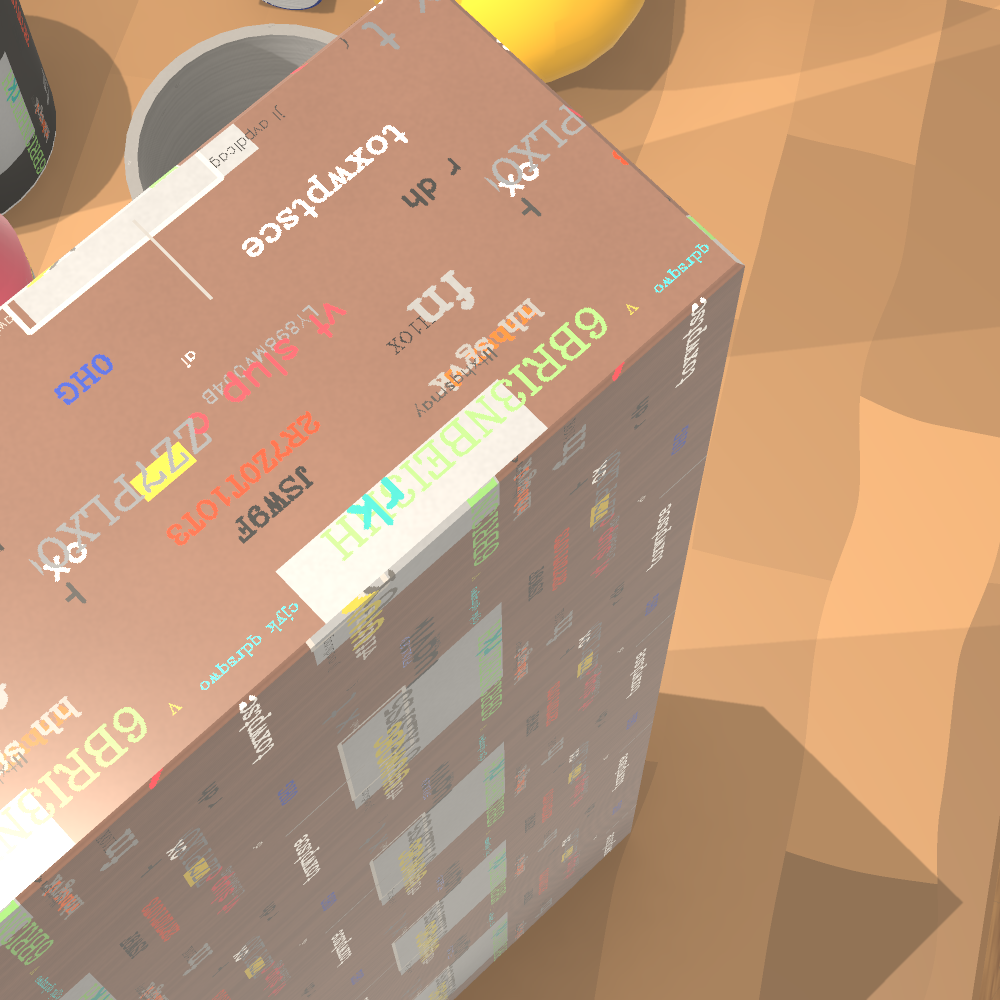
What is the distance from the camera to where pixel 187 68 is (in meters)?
0.55

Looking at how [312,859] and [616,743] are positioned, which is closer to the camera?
[312,859]

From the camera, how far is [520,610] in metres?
0.33

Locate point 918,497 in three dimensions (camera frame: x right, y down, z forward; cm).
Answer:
(10.8, -0.1, 60.8)

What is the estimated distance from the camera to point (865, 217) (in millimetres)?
637

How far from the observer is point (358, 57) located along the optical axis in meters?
0.30

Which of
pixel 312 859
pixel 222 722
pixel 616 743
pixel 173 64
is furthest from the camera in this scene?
pixel 173 64

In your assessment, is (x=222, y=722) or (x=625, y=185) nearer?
(x=222, y=722)

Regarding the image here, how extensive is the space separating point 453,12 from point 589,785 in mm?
219

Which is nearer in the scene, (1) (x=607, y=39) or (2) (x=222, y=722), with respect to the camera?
(2) (x=222, y=722)

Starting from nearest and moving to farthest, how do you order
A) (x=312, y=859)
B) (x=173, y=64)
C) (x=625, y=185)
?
(x=625, y=185)
(x=312, y=859)
(x=173, y=64)

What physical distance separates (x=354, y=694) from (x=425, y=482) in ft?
0.12

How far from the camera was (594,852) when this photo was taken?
0.56 metres

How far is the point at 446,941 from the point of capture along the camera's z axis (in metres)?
0.49

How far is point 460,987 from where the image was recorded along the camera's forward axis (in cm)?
55.6

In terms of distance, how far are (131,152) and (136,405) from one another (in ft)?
0.89

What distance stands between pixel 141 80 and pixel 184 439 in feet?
1.29

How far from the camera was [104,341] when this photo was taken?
0.28 meters

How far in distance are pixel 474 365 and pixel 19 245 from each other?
29.3 cm

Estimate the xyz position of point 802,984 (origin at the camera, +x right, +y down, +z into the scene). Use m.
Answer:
(0.072, 0.116, 0.564)

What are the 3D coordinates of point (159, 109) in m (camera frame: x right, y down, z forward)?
(-0.079, -0.091, 0.550)

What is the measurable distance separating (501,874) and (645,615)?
10.4cm

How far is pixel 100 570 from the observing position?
0.900 ft
